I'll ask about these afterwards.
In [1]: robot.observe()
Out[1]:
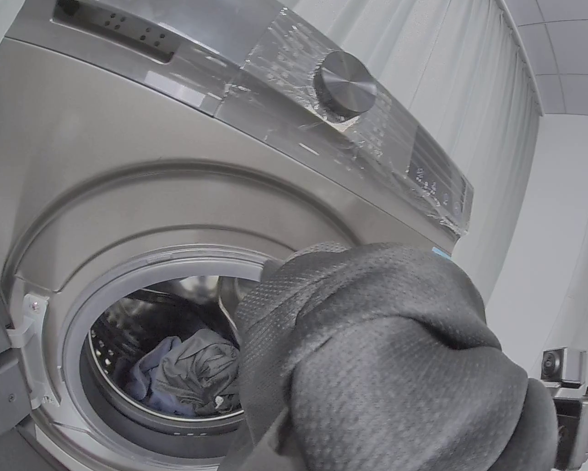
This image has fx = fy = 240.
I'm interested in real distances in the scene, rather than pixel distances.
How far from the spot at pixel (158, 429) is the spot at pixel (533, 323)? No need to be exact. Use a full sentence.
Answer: The segment joining the spot at pixel (533, 323) and the spot at pixel (158, 429) has a length of 2.55 metres.
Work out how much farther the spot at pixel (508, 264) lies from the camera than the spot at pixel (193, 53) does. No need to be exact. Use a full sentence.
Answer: Along the optical axis, the spot at pixel (508, 264) lies beyond the spot at pixel (193, 53) by 1.53 metres.
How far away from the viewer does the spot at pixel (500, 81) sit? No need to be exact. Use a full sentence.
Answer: The spot at pixel (500, 81) lies at roughly 1.08 metres from the camera.
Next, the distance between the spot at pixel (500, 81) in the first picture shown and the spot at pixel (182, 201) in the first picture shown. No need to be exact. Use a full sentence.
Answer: The Euclidean distance from the spot at pixel (500, 81) in the first picture shown to the spot at pixel (182, 201) in the first picture shown measures 2.03 metres.
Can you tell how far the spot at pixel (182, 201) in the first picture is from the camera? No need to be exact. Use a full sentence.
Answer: The distance between the lens and the spot at pixel (182, 201) in the first picture is 0.18 metres.
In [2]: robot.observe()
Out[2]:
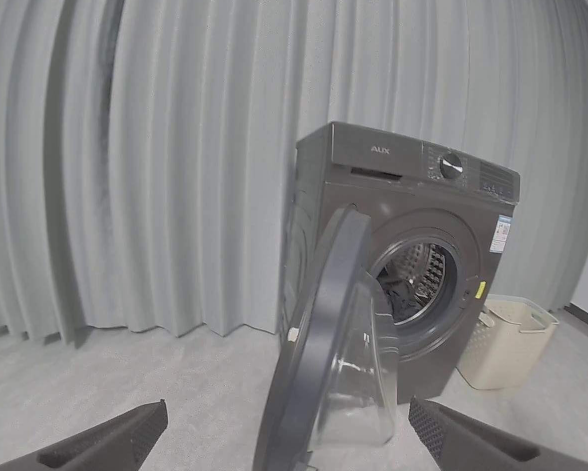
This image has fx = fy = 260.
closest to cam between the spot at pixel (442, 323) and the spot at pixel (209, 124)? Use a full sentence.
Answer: In this photo, of the spot at pixel (442, 323) and the spot at pixel (209, 124), the one closer to the camera is the spot at pixel (442, 323).
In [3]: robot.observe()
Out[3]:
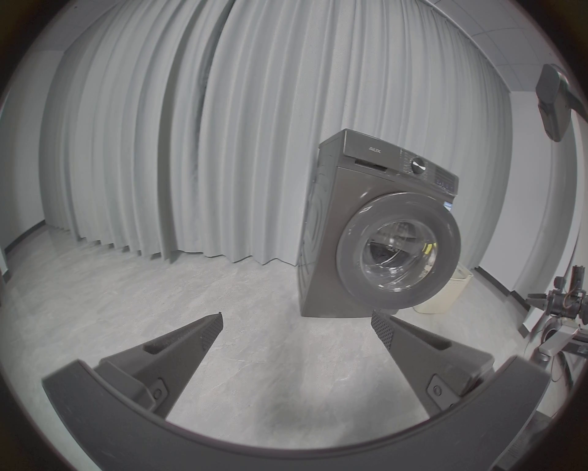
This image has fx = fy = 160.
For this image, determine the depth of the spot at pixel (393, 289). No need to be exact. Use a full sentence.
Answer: Looking through the camera, the spot at pixel (393, 289) is about 0.57 metres away.
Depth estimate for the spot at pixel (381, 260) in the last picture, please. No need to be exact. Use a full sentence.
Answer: The depth of the spot at pixel (381, 260) in the last picture is 0.75 metres.
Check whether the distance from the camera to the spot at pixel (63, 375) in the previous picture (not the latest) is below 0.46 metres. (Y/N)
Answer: N
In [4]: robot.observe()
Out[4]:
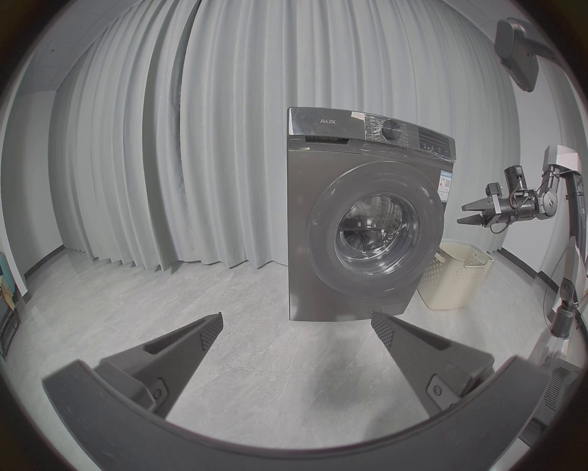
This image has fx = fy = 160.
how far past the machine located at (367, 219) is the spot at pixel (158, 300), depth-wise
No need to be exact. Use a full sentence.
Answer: The spot at pixel (158, 300) is more remote from the camera than the machine located at (367, 219) by 0.21 metres.
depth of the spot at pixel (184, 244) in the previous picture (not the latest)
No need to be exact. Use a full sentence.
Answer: Relative to the camera, the spot at pixel (184, 244) in the previous picture (not the latest) sits at a depth of 1.00 metres.
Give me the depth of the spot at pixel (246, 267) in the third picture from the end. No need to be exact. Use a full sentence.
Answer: The estimated depth of the spot at pixel (246, 267) in the third picture from the end from the camera is 1.07 metres.
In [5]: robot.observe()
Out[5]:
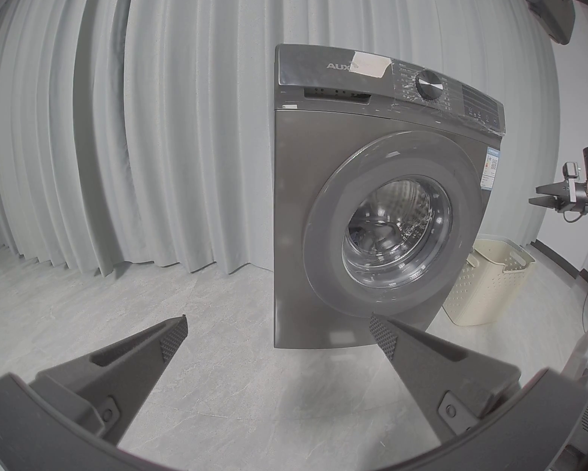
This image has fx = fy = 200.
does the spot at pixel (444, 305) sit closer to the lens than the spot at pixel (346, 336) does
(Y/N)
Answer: N
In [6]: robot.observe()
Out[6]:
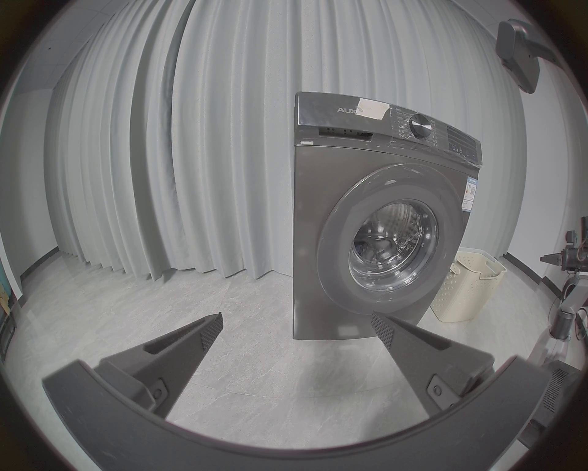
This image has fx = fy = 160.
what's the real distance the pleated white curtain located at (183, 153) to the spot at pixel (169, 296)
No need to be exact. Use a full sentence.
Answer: The distance separating the pleated white curtain located at (183, 153) and the spot at pixel (169, 296) is roughly 0.85 metres.
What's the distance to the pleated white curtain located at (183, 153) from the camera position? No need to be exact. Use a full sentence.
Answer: The z-distance from the camera to the pleated white curtain located at (183, 153) is 0.71 metres.
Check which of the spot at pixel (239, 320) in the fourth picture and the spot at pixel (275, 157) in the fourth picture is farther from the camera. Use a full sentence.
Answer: Between the spot at pixel (239, 320) in the fourth picture and the spot at pixel (275, 157) in the fourth picture, the more distant from the lens is the spot at pixel (275, 157) in the fourth picture.
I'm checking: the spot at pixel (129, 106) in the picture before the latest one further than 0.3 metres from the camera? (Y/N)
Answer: Y
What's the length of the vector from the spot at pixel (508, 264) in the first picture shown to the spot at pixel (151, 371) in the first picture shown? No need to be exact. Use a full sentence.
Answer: The segment joining the spot at pixel (508, 264) in the first picture shown and the spot at pixel (151, 371) in the first picture shown has a length of 2.61 metres.
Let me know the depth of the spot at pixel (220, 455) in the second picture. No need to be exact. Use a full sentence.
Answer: Measured from the camera, the spot at pixel (220, 455) in the second picture is 0.54 metres away.
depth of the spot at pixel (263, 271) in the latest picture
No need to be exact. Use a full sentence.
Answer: The estimated depth of the spot at pixel (263, 271) in the latest picture from the camera is 1.02 metres.
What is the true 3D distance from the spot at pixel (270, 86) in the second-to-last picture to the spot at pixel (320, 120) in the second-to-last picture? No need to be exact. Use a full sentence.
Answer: The real-world distance between the spot at pixel (270, 86) in the second-to-last picture and the spot at pixel (320, 120) in the second-to-last picture is approximately 0.51 metres.
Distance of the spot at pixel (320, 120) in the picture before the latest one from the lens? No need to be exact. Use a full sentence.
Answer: The distance from the camera to the spot at pixel (320, 120) in the picture before the latest one is 0.31 metres.
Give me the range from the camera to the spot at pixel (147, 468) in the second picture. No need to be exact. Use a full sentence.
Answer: The camera is separated from the spot at pixel (147, 468) in the second picture by 0.45 metres.
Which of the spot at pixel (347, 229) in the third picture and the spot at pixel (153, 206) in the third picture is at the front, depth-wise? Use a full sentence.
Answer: Measured from the camera, the closer of the spot at pixel (347, 229) in the third picture and the spot at pixel (153, 206) in the third picture is the spot at pixel (347, 229) in the third picture.
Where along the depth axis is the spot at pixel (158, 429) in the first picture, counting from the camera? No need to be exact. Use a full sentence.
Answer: From the lens, the spot at pixel (158, 429) in the first picture is about 0.26 metres away.
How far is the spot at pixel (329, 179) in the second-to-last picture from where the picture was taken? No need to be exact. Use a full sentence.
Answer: The spot at pixel (329, 179) in the second-to-last picture has a depth from the camera of 0.34 metres.
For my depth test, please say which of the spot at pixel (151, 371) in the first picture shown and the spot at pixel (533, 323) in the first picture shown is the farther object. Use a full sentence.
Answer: For the spot at pixel (151, 371) in the first picture shown versus the spot at pixel (533, 323) in the first picture shown, the deeper object is the spot at pixel (533, 323) in the first picture shown.
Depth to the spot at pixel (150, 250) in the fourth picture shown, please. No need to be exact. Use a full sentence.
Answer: The distance between the lens and the spot at pixel (150, 250) in the fourth picture shown is 0.88 metres.
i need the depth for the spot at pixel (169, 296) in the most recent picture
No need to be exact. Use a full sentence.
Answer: The distance from the camera to the spot at pixel (169, 296) in the most recent picture is 0.78 metres.
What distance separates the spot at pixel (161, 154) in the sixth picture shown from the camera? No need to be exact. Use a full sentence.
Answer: The camera sees the spot at pixel (161, 154) in the sixth picture shown at a depth of 0.66 metres.
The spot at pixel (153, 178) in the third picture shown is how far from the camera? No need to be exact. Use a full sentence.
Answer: In camera coordinates, the spot at pixel (153, 178) in the third picture shown has a depth of 0.67 metres.
